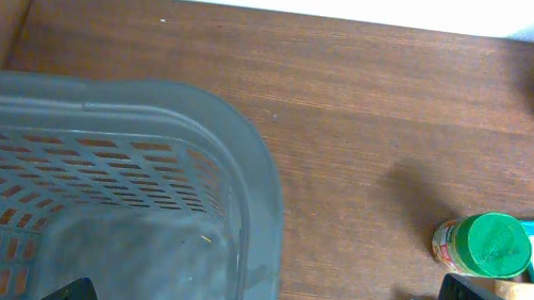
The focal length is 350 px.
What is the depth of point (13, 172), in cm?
29.7
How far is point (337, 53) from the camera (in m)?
0.504
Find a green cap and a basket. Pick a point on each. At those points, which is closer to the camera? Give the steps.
Green cap: pixel (493, 238), depth ≈ 35.5 cm
Basket: pixel (104, 182), depth ≈ 31.0 cm
Compare the depths: 31.0 < 35.5
Answer: basket
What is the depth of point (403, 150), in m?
0.468
